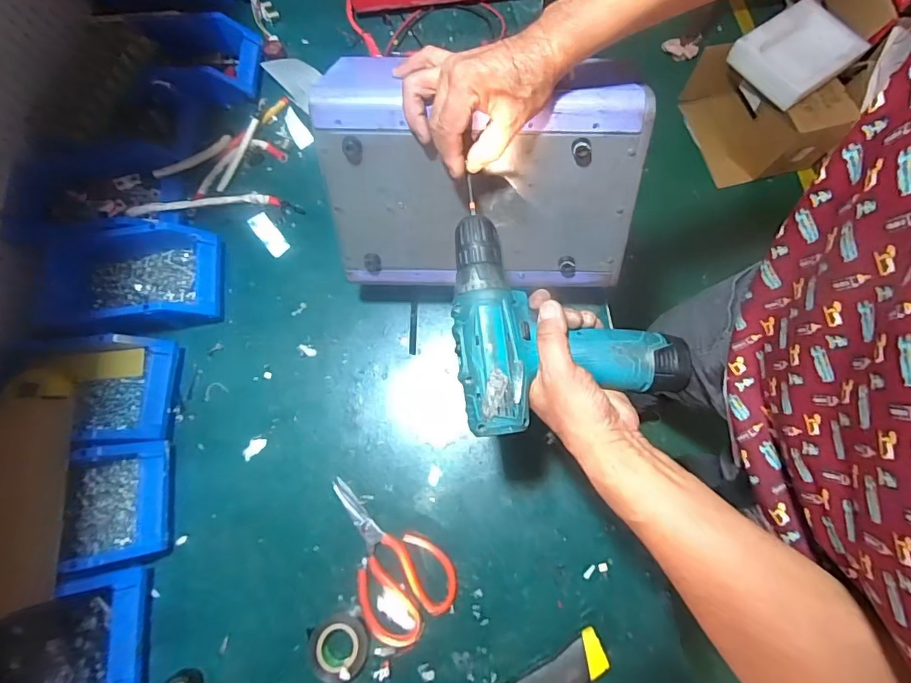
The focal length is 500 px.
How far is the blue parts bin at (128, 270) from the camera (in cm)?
61.7
